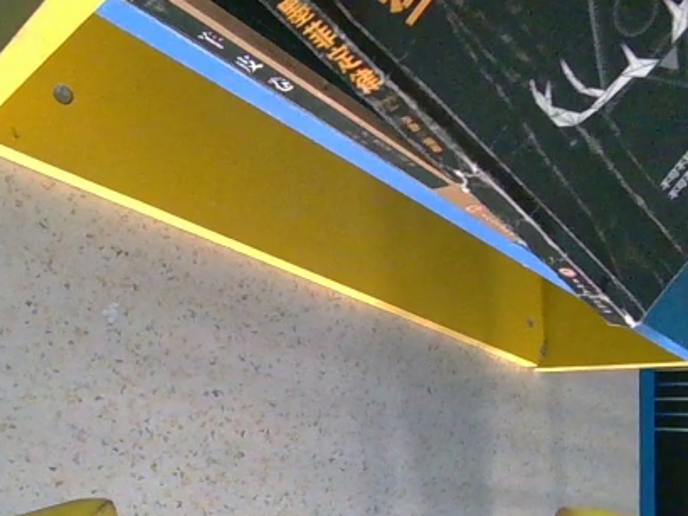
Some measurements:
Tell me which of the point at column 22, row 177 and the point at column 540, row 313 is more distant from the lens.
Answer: point at column 540, row 313
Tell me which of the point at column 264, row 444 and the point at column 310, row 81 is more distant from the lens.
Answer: point at column 264, row 444
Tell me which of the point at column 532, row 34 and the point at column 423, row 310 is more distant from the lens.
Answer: point at column 423, row 310
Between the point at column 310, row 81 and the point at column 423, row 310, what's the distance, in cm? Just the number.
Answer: 28.6
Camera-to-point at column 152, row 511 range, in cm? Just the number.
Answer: 31.6
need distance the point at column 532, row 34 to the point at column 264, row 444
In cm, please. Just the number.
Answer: 26.4
